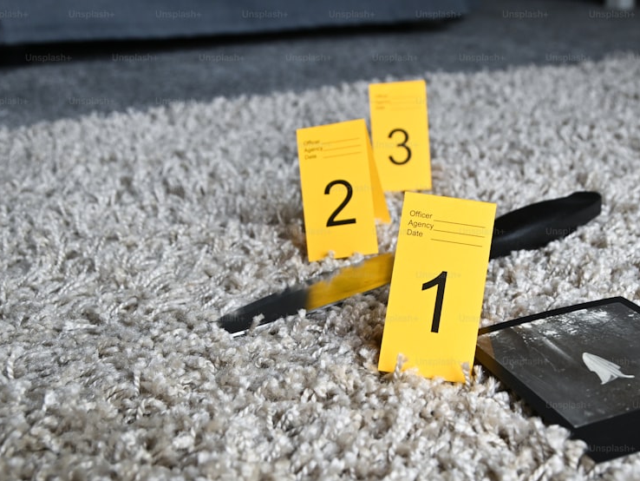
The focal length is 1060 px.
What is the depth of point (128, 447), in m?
0.453
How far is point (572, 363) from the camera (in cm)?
49.5
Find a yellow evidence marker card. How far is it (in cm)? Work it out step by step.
Pixel: (438, 286)
Edges: (422, 374), (452, 197)
Apparent span = sqrt((452 - 422)**2 + (374 - 197)**2) = 180 px
Physical span ~ 8.4 cm
Depth = focal length * physical span / apparent span = 1060 * 8.4 / 180 = 49.5 cm
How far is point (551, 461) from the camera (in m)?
0.441
